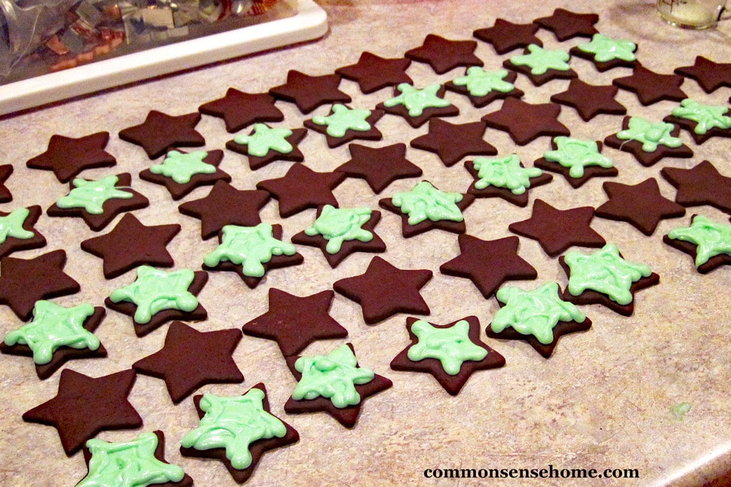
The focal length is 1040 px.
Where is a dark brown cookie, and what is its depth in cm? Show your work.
Pixel: (436, 363)
Opposite edges: (391, 361), (504, 357)
Size in pixels = sqrt((504 - 391)^2 + (361 - 357)^2) = 113 px
Physical size ≈ 6.5 cm
Depth = focal length * physical size / size in pixels = 1040 * 6.5 / 113 = 59.8 cm
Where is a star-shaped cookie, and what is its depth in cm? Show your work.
Pixel: (87, 406)
Opposite edges: (24, 420), (131, 389)
Size in pixels = sqrt((131 - 24)^2 + (420 - 389)^2) = 111 px
Physical size ≈ 6.3 cm
Depth = focal length * physical size / size in pixels = 1040 * 6.3 / 111 = 59.0 cm
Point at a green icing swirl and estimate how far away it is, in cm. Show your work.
Pixel: (234, 425)
Opposite edges: (183, 436), (278, 418)
Size in pixels = sqrt((278 - 183)^2 + (436 - 418)^2) = 97 px
Physical size ≈ 5.4 cm
Depth = focal length * physical size / size in pixels = 1040 * 5.4 / 97 = 57.9 cm
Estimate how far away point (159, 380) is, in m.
0.61
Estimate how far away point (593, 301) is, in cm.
63.9
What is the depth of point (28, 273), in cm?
66.5
